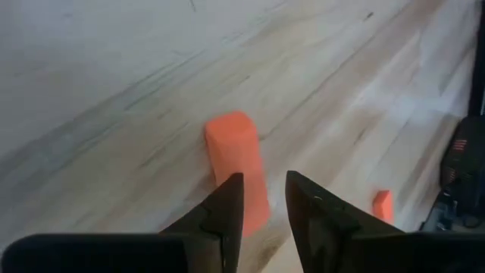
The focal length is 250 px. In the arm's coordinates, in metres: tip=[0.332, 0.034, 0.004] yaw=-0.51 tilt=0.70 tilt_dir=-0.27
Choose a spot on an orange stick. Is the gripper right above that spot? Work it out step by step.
Orange stick: pixel (236, 168)
Going straight down, the gripper lands at: (251, 175)
Error right in the image ≈ -0.009 m
Error up in the image ≈ 0.005 m
Image right, in the arm's axes = (cos(yaw), sin(yaw)) = (cos(-0.51), sin(-0.51)) = (0.873, -0.488)
Image up, in the arm's axes = (-sin(yaw), cos(yaw)) = (0.488, 0.873)
Move = error right * image right + error up * image up = -0.009 * (0.873, -0.488) + 0.005 * (0.488, 0.873) = (-0.005, 0.009) m
New position = tip + move = (0.332, 0.034) + (-0.005, 0.009) = (0.327, 0.043) m
Distance to move = sqrt((-0.005)^2 + 0.009^2) = 0.010 m
Lined up (within 0.02 m)? 0.010 < 0.02, so yes
